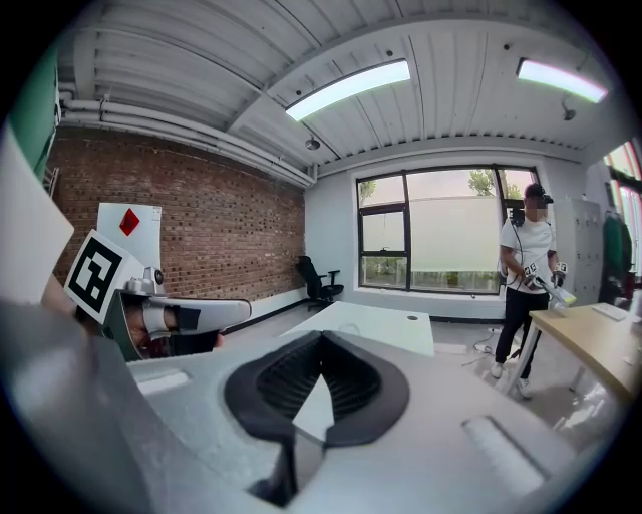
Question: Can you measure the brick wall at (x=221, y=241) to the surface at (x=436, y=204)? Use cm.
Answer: Around 337.4 cm.

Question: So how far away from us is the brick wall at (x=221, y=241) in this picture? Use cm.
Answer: Around 179.6 cm.

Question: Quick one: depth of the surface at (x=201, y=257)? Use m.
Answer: Around 1.579 m.

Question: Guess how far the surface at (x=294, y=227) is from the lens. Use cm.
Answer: Around 296.1 cm.

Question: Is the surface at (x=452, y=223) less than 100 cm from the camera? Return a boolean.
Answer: False

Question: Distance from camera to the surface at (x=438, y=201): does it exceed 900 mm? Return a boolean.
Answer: True

